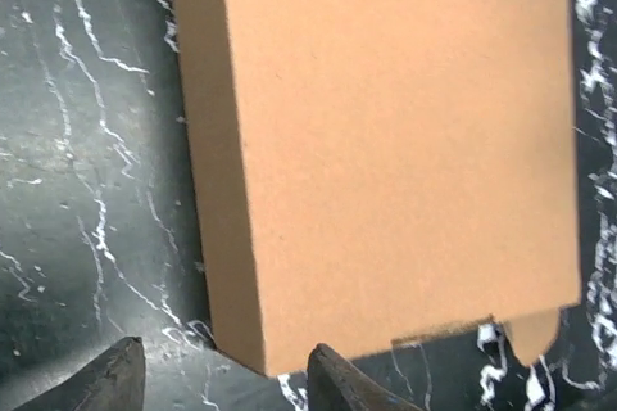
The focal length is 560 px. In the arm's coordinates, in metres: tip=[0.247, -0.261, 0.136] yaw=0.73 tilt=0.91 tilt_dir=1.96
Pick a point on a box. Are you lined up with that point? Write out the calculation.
Box: pixel (376, 86)
Where the gripper would land if it went straight down: (125, 316)
Error right in the picture ≈ 0.092 m
Error up in the picture ≈ 0.100 m
Picture right, in the arm's axes = (cos(yaw), sin(yaw)) = (cos(0.73), sin(0.73)) = (0.745, 0.667)
Picture up, in the arm's axes = (-sin(yaw), cos(yaw)) = (-0.667, 0.745)
Move = error right * picture right + error up * picture up = 0.092 * (0.745, 0.667) + 0.100 * (-0.667, 0.745) = (0.002, 0.136) m
Goal = tip + move = (0.247, -0.261) + (0.002, 0.136) = (0.249, -0.125) m
Length of the move = sqrt(0.002^2 + 0.136^2) = 0.136 m
Lined up (within 0.02 m)? 0.136 >= 0.02, so no
